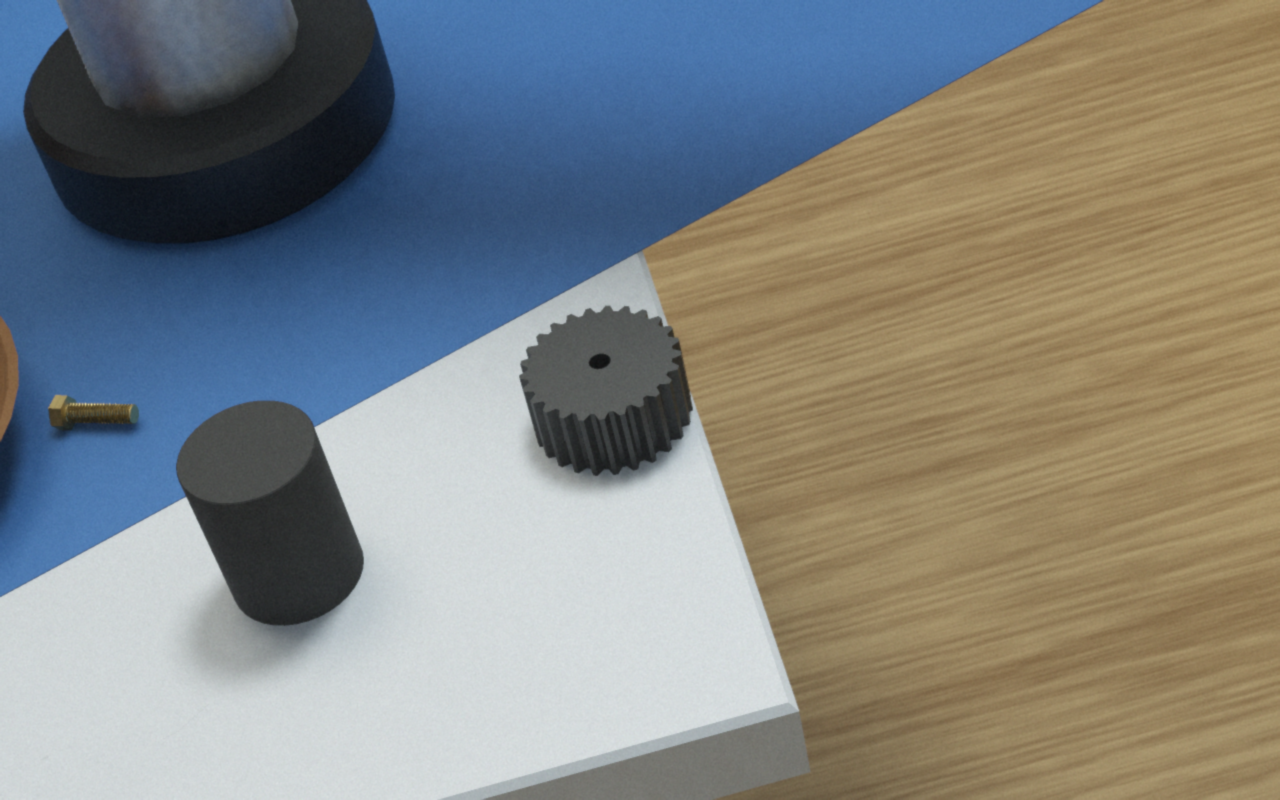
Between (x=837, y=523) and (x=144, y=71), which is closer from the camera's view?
(x=144, y=71)

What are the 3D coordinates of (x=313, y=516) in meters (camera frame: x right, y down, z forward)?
(-0.083, 0.030, 0.535)

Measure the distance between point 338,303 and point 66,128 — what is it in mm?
112

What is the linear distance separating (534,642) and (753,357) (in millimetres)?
1018

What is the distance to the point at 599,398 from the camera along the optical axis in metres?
0.565

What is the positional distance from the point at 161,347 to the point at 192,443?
0.369ft

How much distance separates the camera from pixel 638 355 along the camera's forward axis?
0.574m

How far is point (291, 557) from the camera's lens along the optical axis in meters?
0.538

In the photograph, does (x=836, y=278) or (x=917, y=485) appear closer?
(x=917, y=485)

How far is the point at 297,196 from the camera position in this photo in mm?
672

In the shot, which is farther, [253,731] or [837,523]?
[837,523]

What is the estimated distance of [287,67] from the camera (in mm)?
678

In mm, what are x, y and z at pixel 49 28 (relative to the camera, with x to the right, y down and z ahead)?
(-221, -139, 786)

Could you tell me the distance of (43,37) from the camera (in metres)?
0.782

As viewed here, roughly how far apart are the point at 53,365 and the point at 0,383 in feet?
0.121

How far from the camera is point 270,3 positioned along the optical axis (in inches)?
26.31

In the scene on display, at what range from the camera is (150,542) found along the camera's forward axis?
585mm
